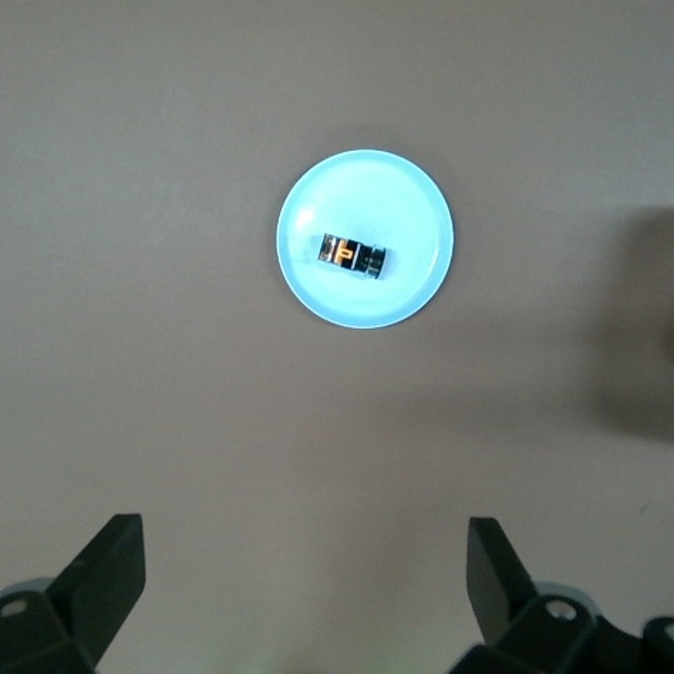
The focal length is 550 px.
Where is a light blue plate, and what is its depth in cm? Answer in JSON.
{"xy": [366, 196], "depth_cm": 58.3}
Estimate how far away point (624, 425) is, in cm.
62.2
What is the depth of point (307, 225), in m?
0.588
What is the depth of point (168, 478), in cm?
64.2
